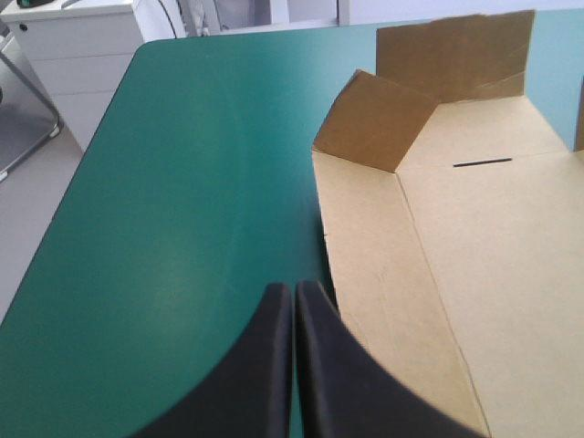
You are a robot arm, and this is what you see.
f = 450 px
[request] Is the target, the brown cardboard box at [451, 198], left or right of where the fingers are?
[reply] right
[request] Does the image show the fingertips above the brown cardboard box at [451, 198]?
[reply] no
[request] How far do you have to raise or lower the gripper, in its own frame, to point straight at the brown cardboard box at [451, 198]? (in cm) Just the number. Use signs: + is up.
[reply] -7.5
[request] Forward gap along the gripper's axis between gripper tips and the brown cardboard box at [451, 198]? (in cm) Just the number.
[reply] 28.1
